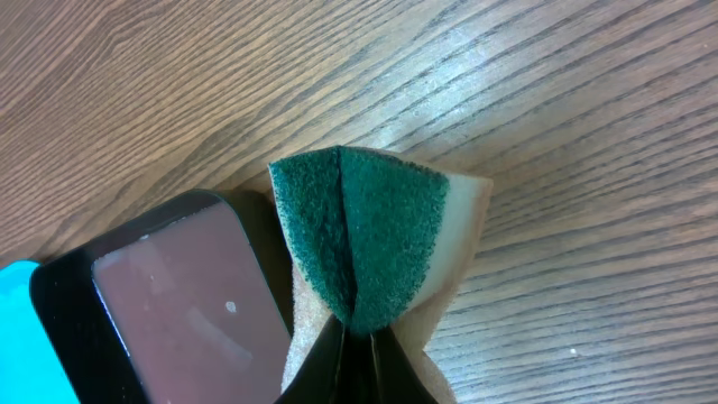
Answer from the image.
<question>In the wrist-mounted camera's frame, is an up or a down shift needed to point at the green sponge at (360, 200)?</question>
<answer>Needs to go up.</answer>
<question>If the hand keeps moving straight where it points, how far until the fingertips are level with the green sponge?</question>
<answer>6 millimetres or so.</answer>
